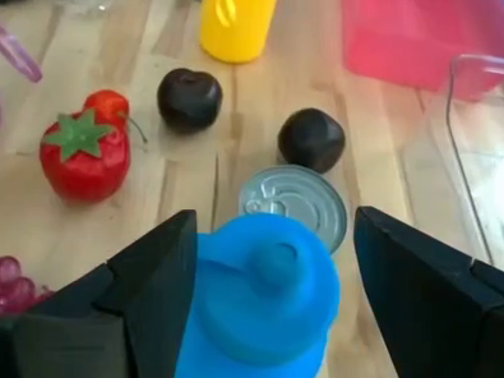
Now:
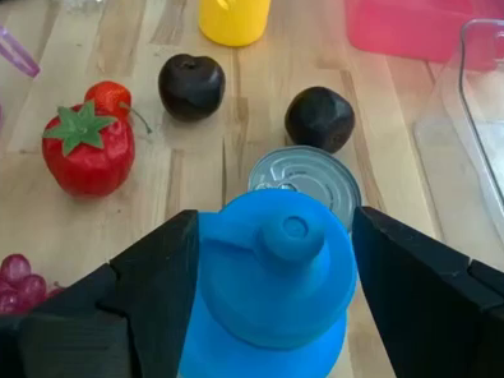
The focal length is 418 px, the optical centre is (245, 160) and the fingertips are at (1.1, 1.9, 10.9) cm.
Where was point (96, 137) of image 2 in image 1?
[94, 145]
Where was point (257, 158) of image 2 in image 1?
[249, 175]
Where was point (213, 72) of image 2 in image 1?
[211, 87]
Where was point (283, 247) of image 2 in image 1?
[272, 271]
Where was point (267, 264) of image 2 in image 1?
[257, 285]
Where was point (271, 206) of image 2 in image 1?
[262, 232]
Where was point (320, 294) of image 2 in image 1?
[305, 314]
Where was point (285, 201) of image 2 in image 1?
[274, 226]
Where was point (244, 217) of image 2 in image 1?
[236, 241]
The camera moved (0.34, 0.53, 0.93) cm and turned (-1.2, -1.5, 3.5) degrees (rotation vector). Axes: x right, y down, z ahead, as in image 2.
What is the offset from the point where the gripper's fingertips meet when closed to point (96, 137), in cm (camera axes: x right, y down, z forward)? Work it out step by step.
Match in image 1: (94, 145)
Lens distortion: small
Corrected for the turn = (94, 145) rotated by (1.2, 1.5, -3.5) degrees = (105, 145)
Disparity in x = 105 − 96 = 9 px, too small to triangulate
Estimated depth ≈ 28.0 cm
Right of the camera = (x − centre x) × depth ÷ focal length = (96 − 245) × 28.0 ÷ 418 = -10.0 cm
Down from the camera = (y − centre y) × depth ÷ focal length = (137 − 160) × 28.0 ÷ 418 = -1.5 cm
Offset = (right, down, depth) − fingertips = (-10.0, -1.5, 28.0) − (1.1, 1.9, 10.9) = (-11.1, -3.4, 17.1) cm
Would the fingertips close on that exact spot? no
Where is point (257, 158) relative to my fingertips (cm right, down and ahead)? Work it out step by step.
Match in image 1: (249, 175)
Lens distortion: small
Corrected for the turn = (249, 175) rotated by (1.2, 1.5, -3.5) degrees = (261, 166)
Disparity in y = 166 − 158 = 8 px, too small to triangulate
Estimated depth ≈ 35.9 cm
Right of the camera = (x − centre x) × depth ÷ focal length = (257 − 245) × 35.9 ÷ 418 = 1.0 cm
Down from the camera = (y − centre y) × depth ÷ focal length = (158 − 160) × 35.9 ÷ 418 = -0.2 cm
Offset = (right, down, depth) − fingertips = (1.0, -0.2, 35.9) − (1.1, 1.9, 10.9) = (-0.1, -2.1, 25.0) cm
Would the fingertips close on that exact spot? no
